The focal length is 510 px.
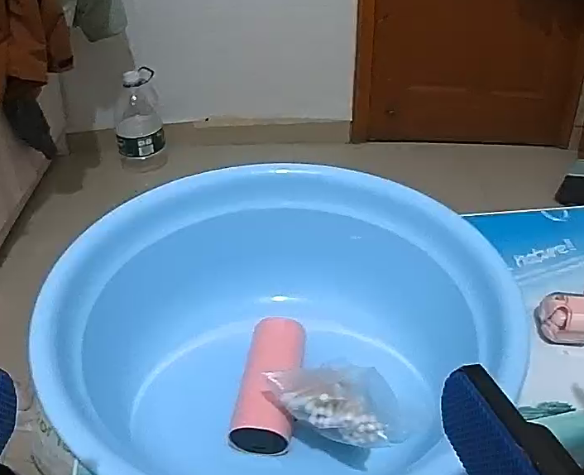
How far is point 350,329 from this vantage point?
0.358 meters

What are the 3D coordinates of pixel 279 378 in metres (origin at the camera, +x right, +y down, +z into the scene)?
(-0.006, 0.075, 0.264)

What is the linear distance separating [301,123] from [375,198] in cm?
142.4

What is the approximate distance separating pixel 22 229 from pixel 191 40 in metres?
0.792

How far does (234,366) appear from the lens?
331mm

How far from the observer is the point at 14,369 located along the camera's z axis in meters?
0.960

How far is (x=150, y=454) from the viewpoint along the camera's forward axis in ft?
0.872

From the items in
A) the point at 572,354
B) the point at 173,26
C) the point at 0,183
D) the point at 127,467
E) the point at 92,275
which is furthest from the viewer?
the point at 173,26

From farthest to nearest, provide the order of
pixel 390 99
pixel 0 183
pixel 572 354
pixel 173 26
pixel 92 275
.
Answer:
pixel 390 99, pixel 173 26, pixel 0 183, pixel 572 354, pixel 92 275

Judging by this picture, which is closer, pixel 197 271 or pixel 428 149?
pixel 197 271

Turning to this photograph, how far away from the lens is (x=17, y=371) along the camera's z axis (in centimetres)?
95.7

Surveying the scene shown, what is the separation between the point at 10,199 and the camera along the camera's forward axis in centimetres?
120.7

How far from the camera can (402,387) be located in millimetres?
316

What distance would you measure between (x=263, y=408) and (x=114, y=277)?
0.120m

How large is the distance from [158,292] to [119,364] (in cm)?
5.8

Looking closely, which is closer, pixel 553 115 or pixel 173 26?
pixel 173 26

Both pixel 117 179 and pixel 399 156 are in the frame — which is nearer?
pixel 117 179

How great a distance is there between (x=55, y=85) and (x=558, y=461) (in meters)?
1.718

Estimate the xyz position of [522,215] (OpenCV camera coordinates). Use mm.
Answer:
(241, -21, 492)

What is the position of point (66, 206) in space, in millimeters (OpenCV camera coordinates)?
(-682, -92, 1438)

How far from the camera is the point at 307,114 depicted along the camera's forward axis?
67.54 inches

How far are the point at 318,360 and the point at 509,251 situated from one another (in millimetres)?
225

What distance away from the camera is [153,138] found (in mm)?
1532
